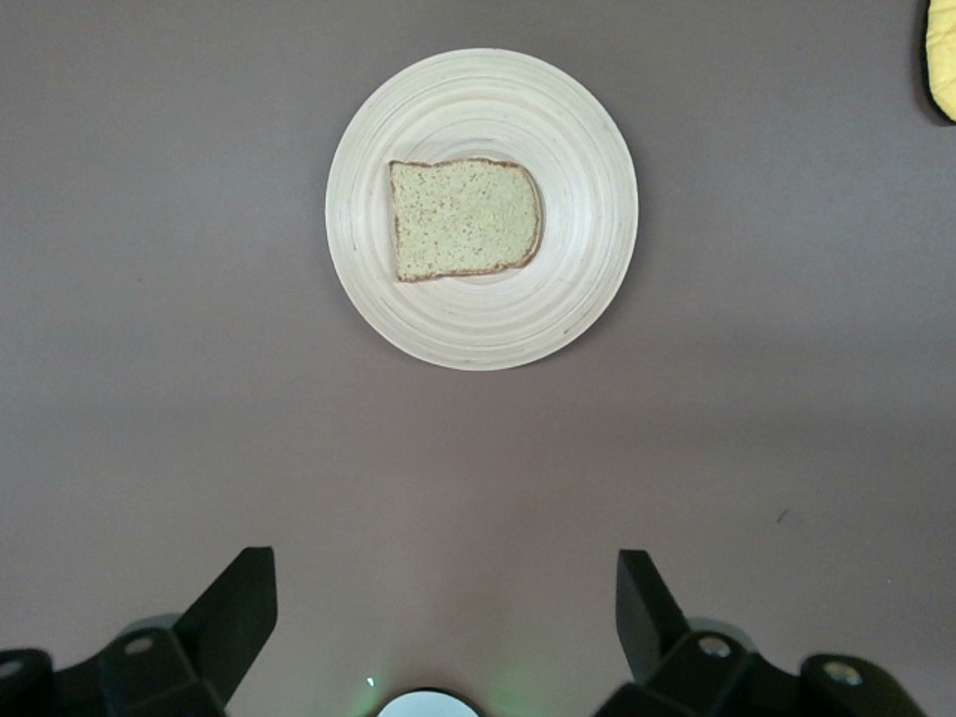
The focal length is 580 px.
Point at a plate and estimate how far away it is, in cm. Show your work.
Pixel: (463, 103)
Endpoints: (481, 48), (481, 369)
Size in the image = 369 − 48 = 321 px
Actual size ≈ 30.6 cm
Depth = focal length × actual size / size in the image = 580 × 30.6 / 321 = 55.3 cm
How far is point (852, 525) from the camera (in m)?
0.621
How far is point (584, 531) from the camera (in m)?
0.648
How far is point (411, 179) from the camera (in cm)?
56.3
